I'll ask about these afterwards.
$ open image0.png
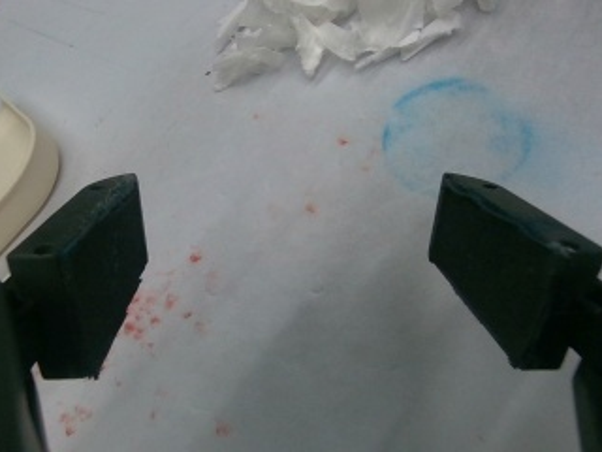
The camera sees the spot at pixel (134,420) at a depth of 12.5 centimeters.
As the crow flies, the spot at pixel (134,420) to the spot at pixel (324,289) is 7.3 centimeters.
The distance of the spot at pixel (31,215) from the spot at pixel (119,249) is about 12.3 centimeters.
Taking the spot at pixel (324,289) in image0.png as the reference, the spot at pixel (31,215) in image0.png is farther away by 5.0 centimeters.
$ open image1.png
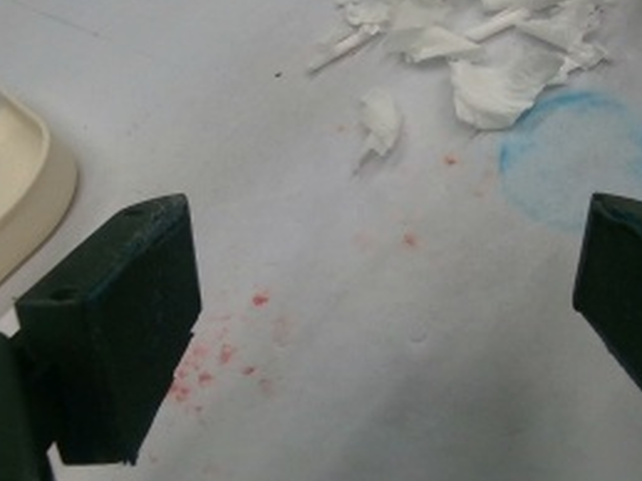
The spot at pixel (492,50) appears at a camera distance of 17.7 centimeters.
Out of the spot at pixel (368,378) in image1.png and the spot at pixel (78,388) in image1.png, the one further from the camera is the spot at pixel (368,378) in image1.png.
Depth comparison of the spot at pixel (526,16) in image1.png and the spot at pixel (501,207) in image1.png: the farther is the spot at pixel (526,16) in image1.png.
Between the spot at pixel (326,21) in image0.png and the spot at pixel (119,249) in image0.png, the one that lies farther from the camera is the spot at pixel (326,21) in image0.png.
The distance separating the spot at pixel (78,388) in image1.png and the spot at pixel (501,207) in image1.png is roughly 11.1 centimeters.
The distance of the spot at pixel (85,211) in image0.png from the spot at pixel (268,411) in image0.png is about 7.5 centimeters.
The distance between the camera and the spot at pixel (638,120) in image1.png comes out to 14.5 centimeters.
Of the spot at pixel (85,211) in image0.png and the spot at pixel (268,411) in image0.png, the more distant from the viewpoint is the spot at pixel (268,411) in image0.png.
